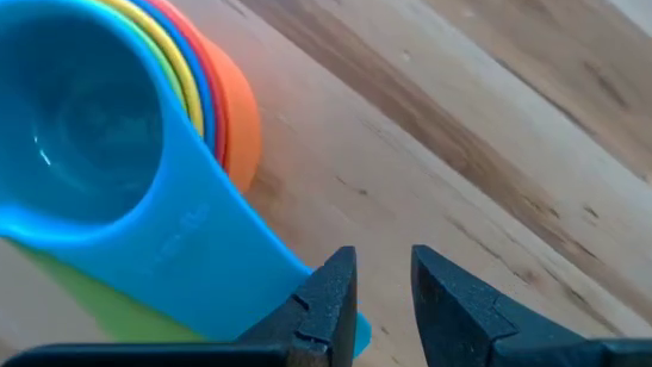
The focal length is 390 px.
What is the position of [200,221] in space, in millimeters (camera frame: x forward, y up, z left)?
(101, -10, 32)

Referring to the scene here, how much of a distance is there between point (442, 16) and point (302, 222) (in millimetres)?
101

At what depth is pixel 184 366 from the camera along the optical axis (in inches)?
1.38

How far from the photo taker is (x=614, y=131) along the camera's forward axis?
0.491 feet

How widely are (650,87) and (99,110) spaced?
0.20 meters

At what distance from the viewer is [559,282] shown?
0.519 ft

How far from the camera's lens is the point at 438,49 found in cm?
15.3

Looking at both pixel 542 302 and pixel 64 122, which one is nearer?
pixel 64 122

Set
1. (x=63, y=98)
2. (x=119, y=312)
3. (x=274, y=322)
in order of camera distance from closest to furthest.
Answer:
1. (x=274, y=322)
2. (x=63, y=98)
3. (x=119, y=312)

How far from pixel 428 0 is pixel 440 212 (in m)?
0.09

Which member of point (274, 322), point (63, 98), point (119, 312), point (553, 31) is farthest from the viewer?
point (119, 312)

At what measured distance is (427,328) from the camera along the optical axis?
88 mm

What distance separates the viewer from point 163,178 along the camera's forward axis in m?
0.10

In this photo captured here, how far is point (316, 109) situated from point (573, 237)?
12.1 centimetres

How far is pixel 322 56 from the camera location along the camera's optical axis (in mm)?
158

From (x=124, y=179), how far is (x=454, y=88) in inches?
4.85

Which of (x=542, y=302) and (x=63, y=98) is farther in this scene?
(x=542, y=302)

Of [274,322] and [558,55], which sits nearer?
[274,322]

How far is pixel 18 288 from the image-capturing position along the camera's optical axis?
0.18 m

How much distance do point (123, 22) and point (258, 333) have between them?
0.272ft

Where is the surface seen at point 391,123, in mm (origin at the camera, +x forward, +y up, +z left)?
(158, 25, -27)

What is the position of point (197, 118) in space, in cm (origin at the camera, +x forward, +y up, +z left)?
(10.3, 1.7, 3.3)

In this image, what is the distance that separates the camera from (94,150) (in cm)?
11.9
